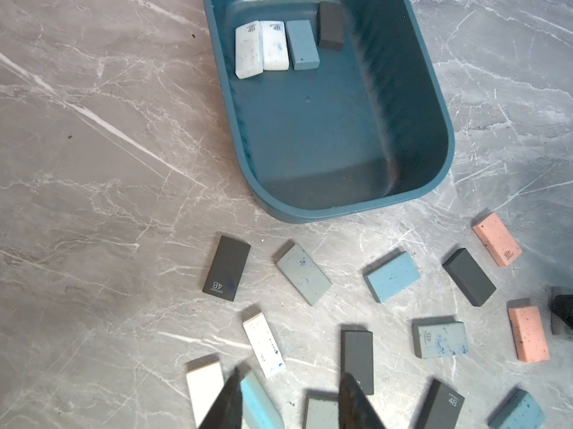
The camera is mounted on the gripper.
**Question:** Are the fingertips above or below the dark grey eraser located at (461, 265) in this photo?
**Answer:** below

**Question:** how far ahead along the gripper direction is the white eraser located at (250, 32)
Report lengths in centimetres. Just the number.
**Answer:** 24.4

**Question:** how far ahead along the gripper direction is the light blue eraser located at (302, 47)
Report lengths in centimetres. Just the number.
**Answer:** 25.1

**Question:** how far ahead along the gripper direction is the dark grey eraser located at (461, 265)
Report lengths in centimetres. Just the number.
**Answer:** 15.2

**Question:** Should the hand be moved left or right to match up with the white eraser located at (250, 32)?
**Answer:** left

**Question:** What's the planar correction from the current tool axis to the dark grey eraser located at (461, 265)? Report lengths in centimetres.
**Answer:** right: 15.4; down: 5.4

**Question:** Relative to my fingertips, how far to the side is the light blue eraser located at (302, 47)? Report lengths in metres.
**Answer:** right: 0.010

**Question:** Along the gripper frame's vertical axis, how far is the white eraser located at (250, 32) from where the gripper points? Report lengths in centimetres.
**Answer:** up: 12.5

